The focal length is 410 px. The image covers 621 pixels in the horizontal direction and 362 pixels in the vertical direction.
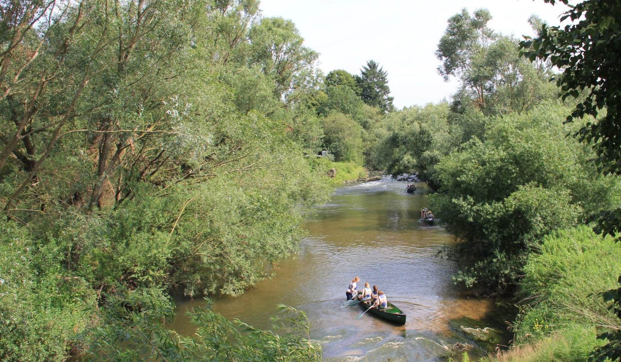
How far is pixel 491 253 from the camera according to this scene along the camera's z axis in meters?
17.0

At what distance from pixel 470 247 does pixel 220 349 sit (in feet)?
49.6

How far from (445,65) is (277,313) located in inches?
1193

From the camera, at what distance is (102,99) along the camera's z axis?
12023 millimetres

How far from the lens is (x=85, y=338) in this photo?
745 centimetres

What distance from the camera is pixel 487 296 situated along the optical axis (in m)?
16.7

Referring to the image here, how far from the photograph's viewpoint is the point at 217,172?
1703 centimetres

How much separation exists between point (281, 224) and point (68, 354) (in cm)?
927

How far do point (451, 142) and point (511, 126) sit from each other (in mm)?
14511

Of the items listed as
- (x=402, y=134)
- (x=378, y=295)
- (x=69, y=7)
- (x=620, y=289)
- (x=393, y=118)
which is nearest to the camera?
(x=620, y=289)

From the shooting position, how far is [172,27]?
13078mm

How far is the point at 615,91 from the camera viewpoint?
4.53 m

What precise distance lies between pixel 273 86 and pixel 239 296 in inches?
562

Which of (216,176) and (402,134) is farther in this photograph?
(402,134)

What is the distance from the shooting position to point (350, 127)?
211 ft

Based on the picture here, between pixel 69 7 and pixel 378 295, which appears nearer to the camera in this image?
pixel 69 7

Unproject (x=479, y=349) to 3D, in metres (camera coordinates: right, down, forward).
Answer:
(5.19, 5.17, 12.59)

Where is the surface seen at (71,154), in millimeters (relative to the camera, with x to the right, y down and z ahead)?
(-7980, -896, 13703)

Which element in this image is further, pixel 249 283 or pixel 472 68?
pixel 472 68

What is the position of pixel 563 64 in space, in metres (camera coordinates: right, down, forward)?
(2.98, -1.37, 4.82)

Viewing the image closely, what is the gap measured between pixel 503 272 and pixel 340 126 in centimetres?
4927

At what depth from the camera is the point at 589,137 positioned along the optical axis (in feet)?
16.4

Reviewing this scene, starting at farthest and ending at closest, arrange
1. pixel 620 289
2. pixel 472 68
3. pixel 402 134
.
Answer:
pixel 402 134 > pixel 472 68 > pixel 620 289
